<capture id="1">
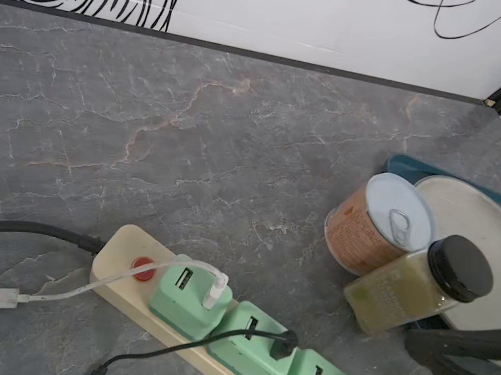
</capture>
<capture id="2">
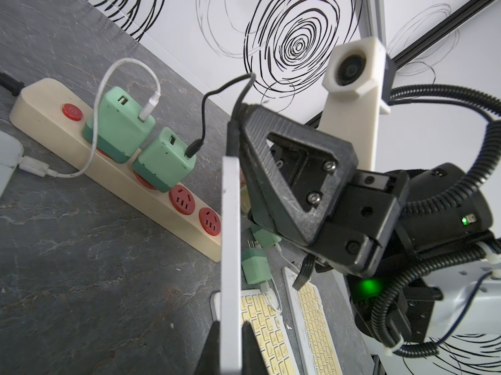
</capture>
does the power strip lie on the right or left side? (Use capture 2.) left
